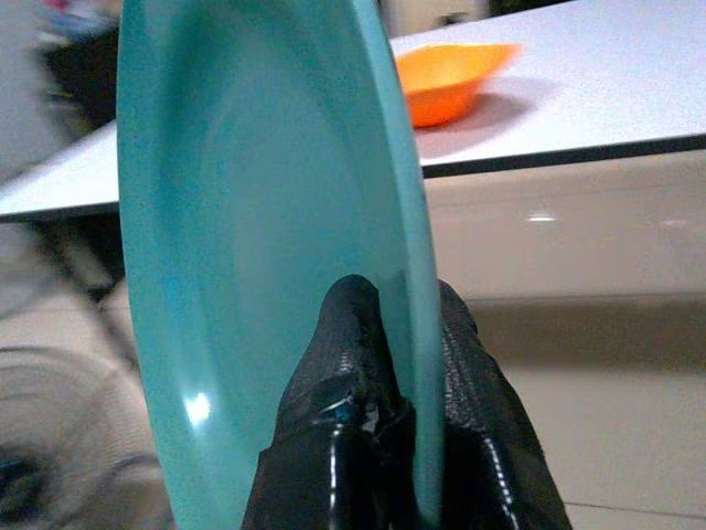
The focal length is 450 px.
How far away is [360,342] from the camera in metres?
0.068

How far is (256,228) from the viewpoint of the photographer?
0.481ft

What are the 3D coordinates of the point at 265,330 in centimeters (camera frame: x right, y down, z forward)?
(-3.1, 2.6, 15.8)

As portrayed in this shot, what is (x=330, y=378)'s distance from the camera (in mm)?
63

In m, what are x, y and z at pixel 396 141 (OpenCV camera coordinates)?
(0.006, -0.015, 0.057)

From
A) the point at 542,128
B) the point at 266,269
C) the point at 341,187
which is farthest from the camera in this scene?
the point at 542,128

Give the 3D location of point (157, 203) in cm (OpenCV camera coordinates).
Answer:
(-8.0, -2.3, 18.3)

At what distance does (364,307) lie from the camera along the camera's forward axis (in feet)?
0.252

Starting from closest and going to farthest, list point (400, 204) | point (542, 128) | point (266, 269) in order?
1. point (400, 204)
2. point (266, 269)
3. point (542, 128)

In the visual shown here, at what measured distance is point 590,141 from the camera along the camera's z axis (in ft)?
1.189

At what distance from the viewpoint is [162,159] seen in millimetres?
174

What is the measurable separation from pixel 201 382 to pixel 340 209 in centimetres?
12.5

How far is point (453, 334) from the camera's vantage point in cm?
6.8

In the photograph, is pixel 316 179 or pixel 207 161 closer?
pixel 316 179

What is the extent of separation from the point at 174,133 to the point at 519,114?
38.2 centimetres

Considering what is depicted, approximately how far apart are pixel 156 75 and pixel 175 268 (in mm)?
79

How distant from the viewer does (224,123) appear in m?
0.148

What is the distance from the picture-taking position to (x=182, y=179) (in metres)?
0.176

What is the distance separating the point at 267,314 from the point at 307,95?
3.11 inches

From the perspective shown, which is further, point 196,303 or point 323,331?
point 196,303

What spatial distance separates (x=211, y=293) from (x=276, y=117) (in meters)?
0.092
